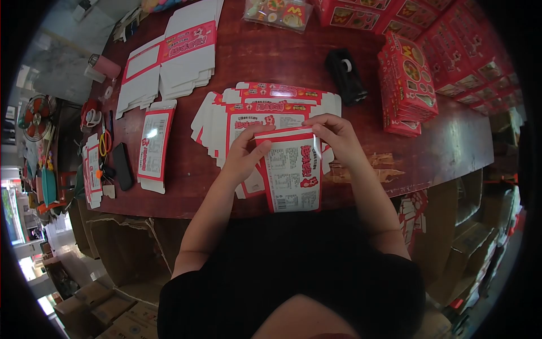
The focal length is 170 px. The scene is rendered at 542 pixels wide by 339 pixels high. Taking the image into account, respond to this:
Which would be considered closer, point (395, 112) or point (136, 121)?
point (395, 112)

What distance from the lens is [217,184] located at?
1.057ft

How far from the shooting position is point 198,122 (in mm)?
436

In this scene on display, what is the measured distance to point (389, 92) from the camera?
0.351 m

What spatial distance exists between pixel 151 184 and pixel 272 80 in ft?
1.522

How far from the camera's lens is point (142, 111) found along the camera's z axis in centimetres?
46.3

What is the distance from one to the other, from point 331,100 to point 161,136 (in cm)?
47.3

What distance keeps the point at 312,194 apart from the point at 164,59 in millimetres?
621

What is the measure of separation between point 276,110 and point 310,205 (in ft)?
0.786

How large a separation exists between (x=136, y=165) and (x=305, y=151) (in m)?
0.531

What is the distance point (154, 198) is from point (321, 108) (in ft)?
1.735

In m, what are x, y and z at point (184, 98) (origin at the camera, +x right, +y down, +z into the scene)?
(-0.244, -0.198, 0.446)

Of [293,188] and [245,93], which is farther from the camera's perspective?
[245,93]

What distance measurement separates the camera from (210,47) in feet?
1.384

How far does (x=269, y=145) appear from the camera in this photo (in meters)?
0.300

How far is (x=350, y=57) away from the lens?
34.3 cm

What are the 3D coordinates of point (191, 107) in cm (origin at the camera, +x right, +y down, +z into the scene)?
(-21.7, -16.6, 44.3)

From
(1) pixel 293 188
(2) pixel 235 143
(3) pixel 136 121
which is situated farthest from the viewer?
(3) pixel 136 121

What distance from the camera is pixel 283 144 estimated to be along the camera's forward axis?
30.6 cm

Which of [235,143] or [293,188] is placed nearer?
[235,143]

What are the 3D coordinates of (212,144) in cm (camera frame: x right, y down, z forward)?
(-14.1, -5.4, 43.3)

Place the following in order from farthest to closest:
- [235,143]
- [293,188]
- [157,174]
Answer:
1. [157,174]
2. [293,188]
3. [235,143]

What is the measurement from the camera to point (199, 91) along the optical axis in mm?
441
